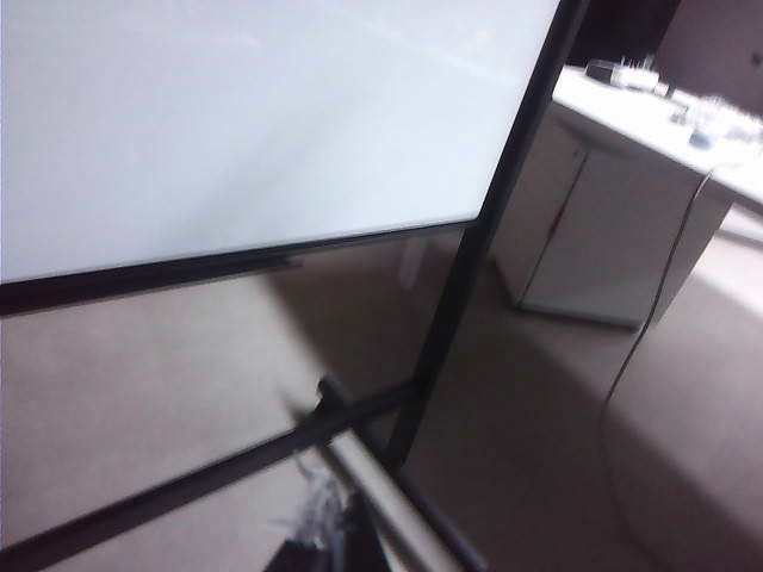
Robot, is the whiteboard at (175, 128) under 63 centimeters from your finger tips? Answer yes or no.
Yes.
